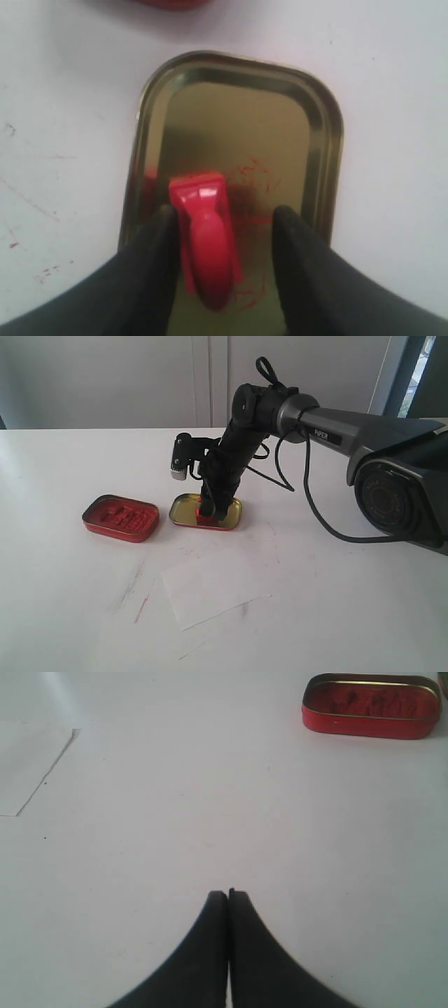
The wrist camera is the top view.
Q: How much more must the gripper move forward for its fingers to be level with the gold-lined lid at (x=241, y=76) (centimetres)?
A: 4.5 centimetres or so.
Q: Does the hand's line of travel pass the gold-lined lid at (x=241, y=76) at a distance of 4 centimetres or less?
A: no
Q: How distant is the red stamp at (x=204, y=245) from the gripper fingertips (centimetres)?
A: Approximately 2.0 centimetres.
